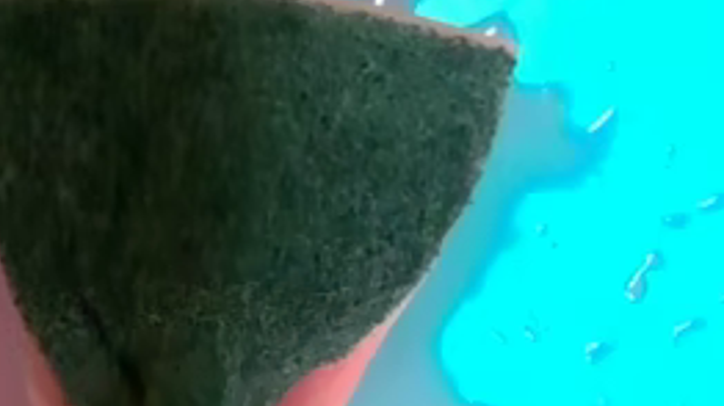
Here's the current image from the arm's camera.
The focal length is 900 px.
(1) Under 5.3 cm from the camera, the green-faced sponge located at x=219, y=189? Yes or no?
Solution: no
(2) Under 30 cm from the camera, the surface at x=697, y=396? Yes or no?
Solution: yes
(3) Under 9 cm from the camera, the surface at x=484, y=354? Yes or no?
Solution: no
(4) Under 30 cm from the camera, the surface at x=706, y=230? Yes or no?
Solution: yes
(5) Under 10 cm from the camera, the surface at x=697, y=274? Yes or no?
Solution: no
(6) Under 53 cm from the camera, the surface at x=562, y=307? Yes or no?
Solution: yes
